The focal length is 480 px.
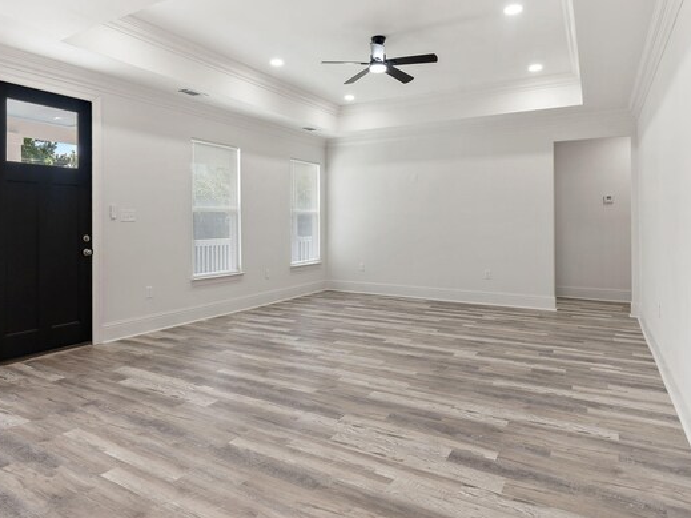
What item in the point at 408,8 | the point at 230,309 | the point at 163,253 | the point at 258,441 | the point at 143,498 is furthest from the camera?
the point at 230,309

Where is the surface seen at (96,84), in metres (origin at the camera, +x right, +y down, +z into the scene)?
(-2.41, -1.69, 4.54)

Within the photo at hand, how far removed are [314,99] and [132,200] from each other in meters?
3.22

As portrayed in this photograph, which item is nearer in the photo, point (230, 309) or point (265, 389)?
point (265, 389)

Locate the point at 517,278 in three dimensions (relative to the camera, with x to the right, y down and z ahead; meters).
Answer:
(2.44, 0.29, 6.98)

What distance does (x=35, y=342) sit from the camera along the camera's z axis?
4116mm

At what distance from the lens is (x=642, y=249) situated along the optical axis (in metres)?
5.51

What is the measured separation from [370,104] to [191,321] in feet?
13.8

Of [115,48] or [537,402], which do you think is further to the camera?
[115,48]

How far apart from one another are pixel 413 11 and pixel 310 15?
0.90 m

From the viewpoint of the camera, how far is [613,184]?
736cm

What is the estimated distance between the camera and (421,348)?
14.8 feet

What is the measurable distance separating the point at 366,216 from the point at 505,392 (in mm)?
5094

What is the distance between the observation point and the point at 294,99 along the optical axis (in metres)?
6.61

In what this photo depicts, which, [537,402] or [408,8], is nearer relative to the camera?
[537,402]

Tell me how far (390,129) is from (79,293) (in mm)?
5016

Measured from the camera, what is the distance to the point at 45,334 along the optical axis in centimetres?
421

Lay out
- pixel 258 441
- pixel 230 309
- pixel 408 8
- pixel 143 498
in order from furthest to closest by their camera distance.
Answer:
pixel 230 309 > pixel 408 8 > pixel 258 441 > pixel 143 498

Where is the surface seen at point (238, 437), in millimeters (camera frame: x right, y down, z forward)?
(-580, 967, 2562)

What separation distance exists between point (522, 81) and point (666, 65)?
2888mm

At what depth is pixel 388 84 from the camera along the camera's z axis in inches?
249

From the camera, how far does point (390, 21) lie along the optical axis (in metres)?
4.43

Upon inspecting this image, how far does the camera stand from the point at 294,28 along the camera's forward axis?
4540 mm
